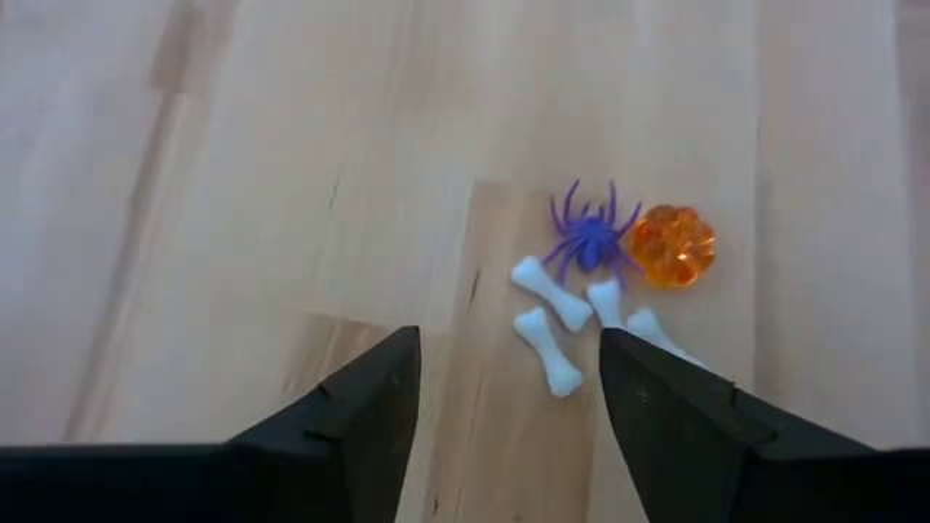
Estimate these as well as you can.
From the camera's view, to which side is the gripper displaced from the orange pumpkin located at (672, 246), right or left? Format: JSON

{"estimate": "left"}

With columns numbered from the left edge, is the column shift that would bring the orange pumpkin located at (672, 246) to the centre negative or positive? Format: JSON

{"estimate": "negative"}

